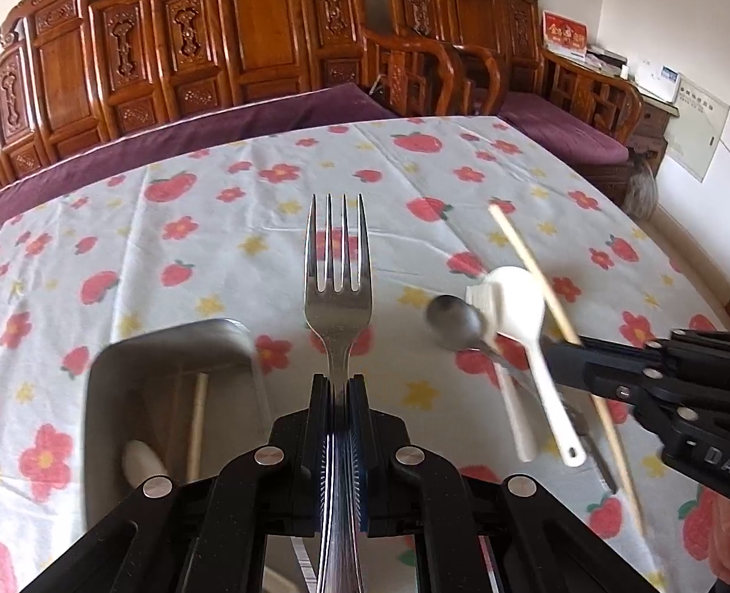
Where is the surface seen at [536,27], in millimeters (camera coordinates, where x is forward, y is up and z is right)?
(1111, 1159, 776)

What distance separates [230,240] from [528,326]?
11.84 inches

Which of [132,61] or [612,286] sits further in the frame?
[132,61]

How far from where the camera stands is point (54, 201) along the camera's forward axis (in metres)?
0.435

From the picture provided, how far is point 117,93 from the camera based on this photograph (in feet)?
2.700

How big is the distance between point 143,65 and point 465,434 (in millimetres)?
1271

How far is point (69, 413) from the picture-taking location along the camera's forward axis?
0.213 metres

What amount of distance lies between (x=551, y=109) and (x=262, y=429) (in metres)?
1.374

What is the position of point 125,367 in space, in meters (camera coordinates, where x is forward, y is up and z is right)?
(0.214, -0.051, -0.171)

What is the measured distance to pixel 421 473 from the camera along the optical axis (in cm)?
7.4

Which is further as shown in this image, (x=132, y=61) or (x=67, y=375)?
(x=132, y=61)

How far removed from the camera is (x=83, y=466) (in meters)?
0.143

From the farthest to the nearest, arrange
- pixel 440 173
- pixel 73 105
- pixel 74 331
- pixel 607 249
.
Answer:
pixel 73 105
pixel 440 173
pixel 607 249
pixel 74 331

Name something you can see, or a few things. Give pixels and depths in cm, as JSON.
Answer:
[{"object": "metal fork", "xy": [339, 312], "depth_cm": 14.0}, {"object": "flowered tablecloth", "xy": [223, 191], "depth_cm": 42.5}, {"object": "pale stick", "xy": [199, 425], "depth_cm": 22.2}]

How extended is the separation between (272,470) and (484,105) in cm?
89.2

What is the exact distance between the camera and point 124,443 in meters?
0.200

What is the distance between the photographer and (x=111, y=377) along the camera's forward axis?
0.204 metres

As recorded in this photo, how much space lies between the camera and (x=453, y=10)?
1.012 m
